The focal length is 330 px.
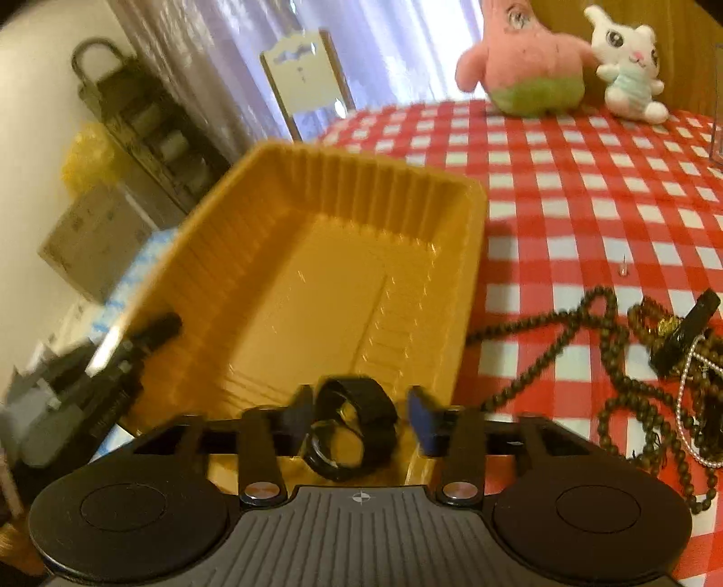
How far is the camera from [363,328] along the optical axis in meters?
0.247

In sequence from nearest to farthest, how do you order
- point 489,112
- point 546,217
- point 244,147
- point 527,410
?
point 527,410 → point 546,217 → point 489,112 → point 244,147

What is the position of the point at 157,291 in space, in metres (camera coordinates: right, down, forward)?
(-0.139, -0.014, 0.202)

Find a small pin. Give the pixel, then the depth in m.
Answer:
[624, 270], 0.207 m

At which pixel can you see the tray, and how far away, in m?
(316, 253), 0.289 m

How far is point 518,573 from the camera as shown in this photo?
35 millimetres

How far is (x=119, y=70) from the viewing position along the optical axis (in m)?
1.183

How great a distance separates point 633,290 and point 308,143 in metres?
0.295

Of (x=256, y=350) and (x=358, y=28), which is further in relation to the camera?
(x=358, y=28)

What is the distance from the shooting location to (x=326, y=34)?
1003mm

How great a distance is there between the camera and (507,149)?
350 millimetres

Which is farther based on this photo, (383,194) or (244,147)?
(244,147)

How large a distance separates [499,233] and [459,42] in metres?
1.192

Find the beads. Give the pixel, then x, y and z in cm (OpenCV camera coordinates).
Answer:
[633, 398], at (16.6, 5.2, 15.1)

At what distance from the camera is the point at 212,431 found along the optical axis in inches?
3.10

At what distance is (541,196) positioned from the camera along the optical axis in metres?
0.285

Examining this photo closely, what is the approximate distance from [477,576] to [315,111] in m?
1.661

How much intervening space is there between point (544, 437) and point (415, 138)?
44.8 centimetres

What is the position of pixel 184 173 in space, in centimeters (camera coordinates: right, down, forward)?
(-105.4, -83.4, 170.4)

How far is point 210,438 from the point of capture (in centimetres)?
7.9

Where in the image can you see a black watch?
(353, 429)
